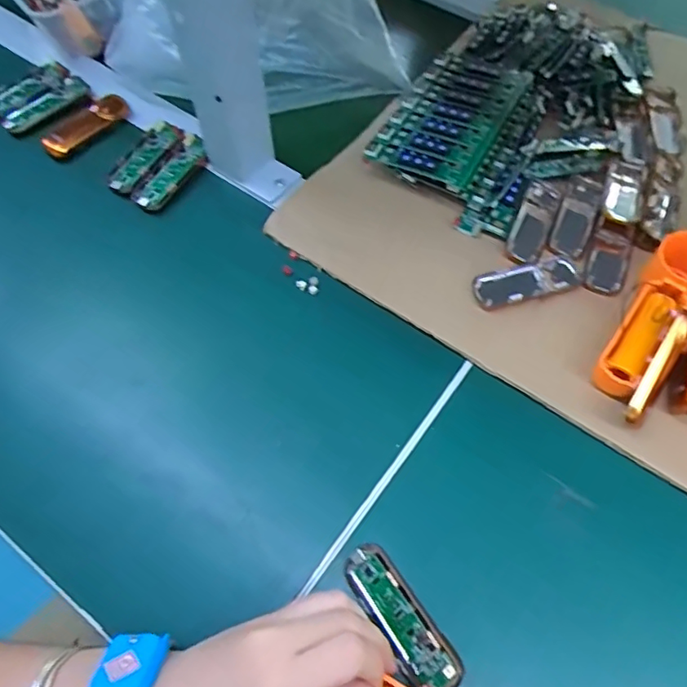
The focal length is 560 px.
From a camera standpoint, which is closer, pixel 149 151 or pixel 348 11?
pixel 149 151

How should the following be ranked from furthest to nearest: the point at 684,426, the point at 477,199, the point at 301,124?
the point at 301,124, the point at 477,199, the point at 684,426

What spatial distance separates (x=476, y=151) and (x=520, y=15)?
209 mm

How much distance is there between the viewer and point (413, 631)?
303 mm

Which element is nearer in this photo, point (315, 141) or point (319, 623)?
point (319, 623)

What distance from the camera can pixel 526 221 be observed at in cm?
43.8

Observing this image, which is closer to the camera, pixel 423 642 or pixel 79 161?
pixel 423 642

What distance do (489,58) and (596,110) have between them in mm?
114

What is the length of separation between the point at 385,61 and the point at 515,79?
0.123 metres

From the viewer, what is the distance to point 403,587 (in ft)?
1.018

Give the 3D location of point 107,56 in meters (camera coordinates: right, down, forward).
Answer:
(-0.212, -0.258, 0.506)

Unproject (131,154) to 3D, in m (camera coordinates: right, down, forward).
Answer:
(-0.177, -0.158, 0.471)

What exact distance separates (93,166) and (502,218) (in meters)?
0.345

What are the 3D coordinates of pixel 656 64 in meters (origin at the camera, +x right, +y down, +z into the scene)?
(0.301, -0.269, 0.541)

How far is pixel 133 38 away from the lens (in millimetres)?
498

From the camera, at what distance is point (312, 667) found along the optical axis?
0.820 feet

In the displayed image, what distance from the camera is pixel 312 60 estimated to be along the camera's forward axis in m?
0.513

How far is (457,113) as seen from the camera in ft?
1.540

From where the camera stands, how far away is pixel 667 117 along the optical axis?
50.3 centimetres

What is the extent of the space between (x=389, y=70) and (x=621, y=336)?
33.8cm

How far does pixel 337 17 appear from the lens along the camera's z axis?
530 mm

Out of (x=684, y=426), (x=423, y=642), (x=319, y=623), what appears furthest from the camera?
(x=684, y=426)

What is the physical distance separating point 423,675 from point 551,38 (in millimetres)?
542
